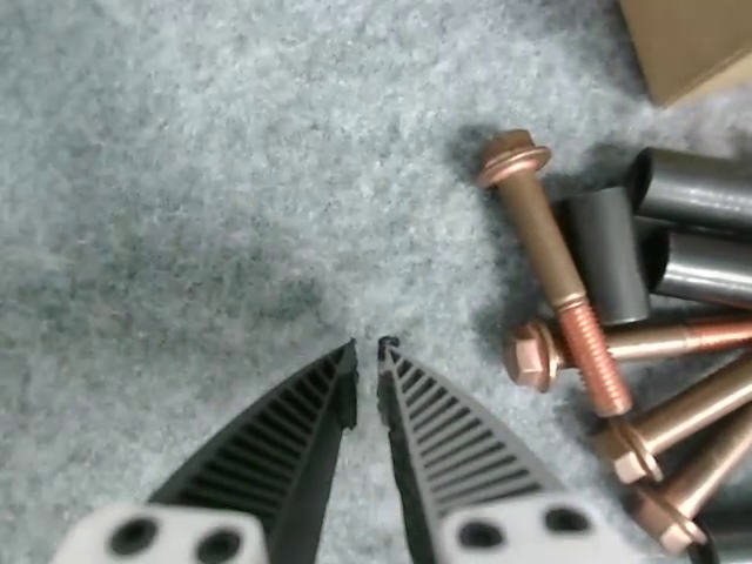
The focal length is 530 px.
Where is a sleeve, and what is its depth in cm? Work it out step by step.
Location: (605, 253)
Endpoints: (589, 192), (619, 323)
Size in pixels = √((619 − 589)² + (323 − 192)²) = 134 px
Physical size ≈ 3.4 cm
Distance from the camera = focal length × physical size / size in pixels = 530 × 3.4 / 134 = 13.4 cm
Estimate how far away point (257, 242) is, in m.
0.16
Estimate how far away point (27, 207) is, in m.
0.16
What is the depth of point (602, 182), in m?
0.15
